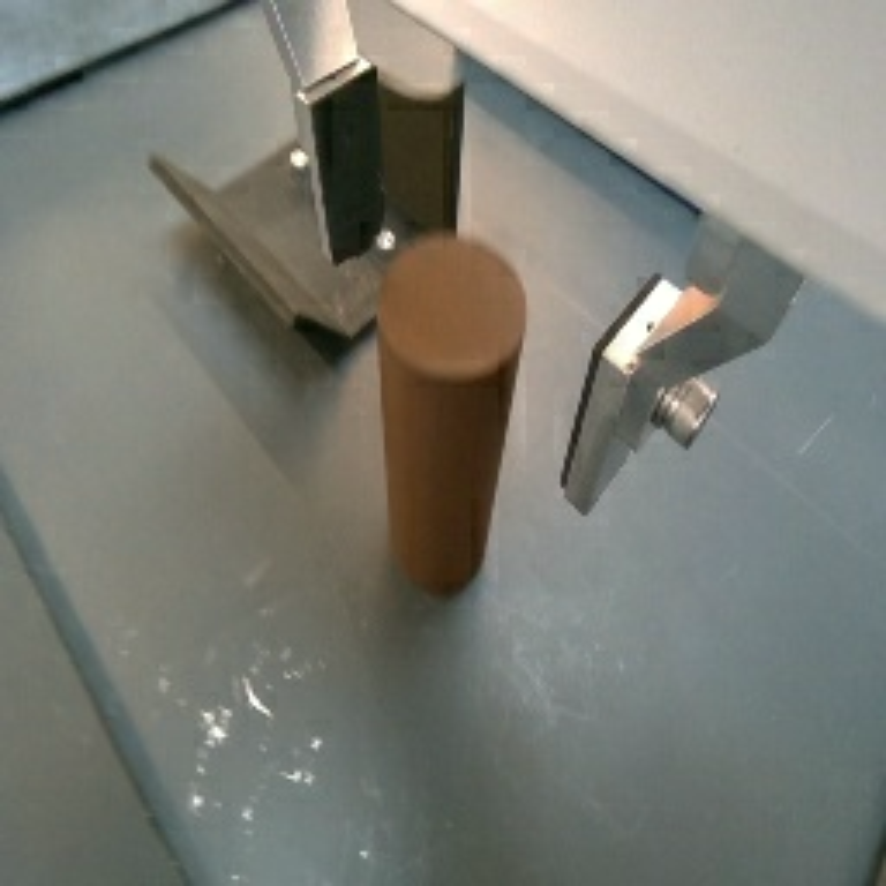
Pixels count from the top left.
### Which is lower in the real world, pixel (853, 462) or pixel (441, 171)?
pixel (853, 462)

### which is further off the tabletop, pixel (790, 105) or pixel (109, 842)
pixel (790, 105)

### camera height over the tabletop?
20.2 cm

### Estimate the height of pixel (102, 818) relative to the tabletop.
1.7 cm

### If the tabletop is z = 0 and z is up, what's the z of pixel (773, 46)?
17.3 cm

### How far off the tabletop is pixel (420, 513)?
4.6 cm

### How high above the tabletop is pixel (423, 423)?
8.4 cm

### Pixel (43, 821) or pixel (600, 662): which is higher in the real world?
pixel (43, 821)

